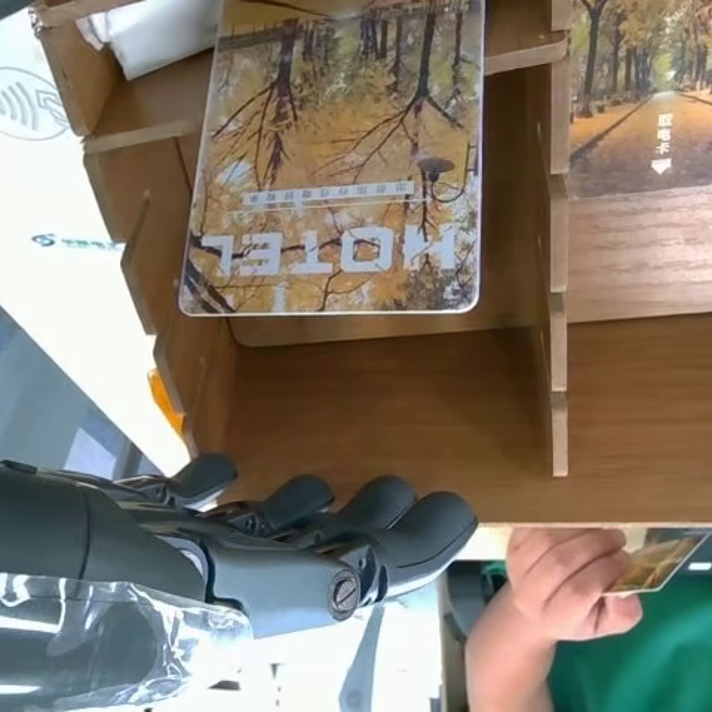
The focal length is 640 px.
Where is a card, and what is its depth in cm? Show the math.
Pixel: (335, 206)
Edge pixels: (199, 157), (479, 157)
Apparent size = 479 − 199 = 280 px
Physical size ≈ 5.4 cm
Depth = focal length × physical size ÷ apparent size = 640 × 5.4 ÷ 280 = 12.3 cm
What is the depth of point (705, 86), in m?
0.15
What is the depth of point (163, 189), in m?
0.17
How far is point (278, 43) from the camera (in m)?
0.13
